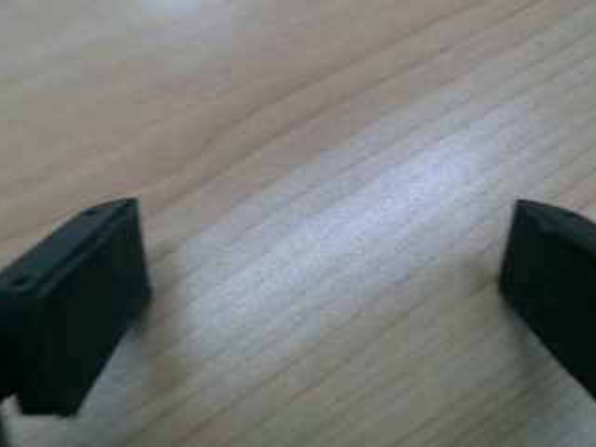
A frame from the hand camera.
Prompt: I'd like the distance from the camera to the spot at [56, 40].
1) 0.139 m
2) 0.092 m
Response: 1

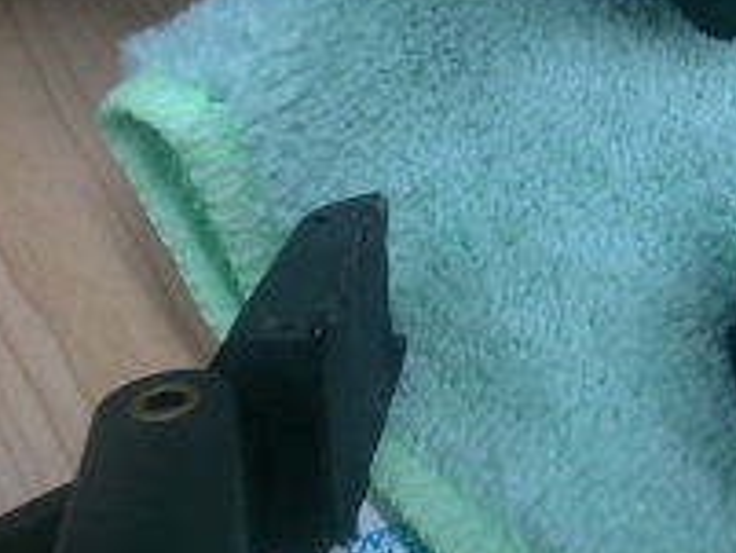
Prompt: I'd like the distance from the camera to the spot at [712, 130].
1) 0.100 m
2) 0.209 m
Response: 1

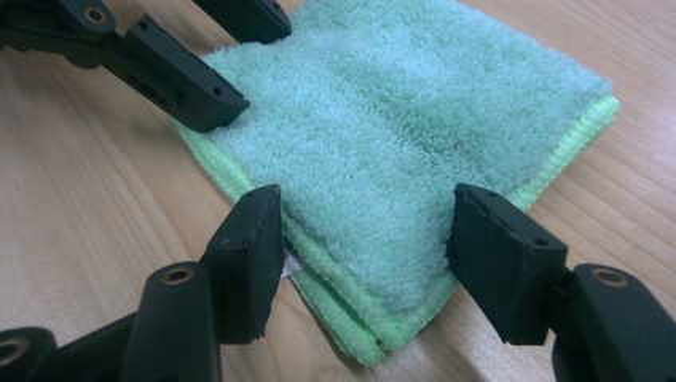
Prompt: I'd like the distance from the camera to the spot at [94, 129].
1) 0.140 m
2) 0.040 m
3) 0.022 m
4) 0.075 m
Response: 1

